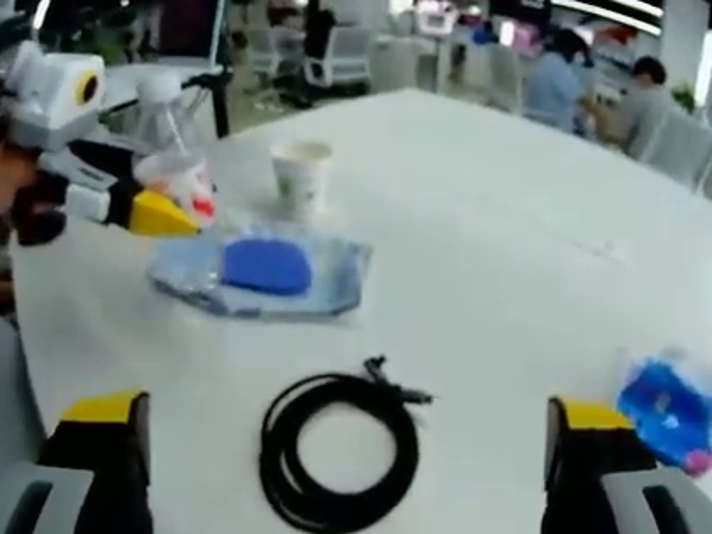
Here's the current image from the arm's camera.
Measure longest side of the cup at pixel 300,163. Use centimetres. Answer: 10.0 centimetres
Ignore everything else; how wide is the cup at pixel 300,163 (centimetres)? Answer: 5.6 centimetres
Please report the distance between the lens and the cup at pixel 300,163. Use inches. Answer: 15.0 inches
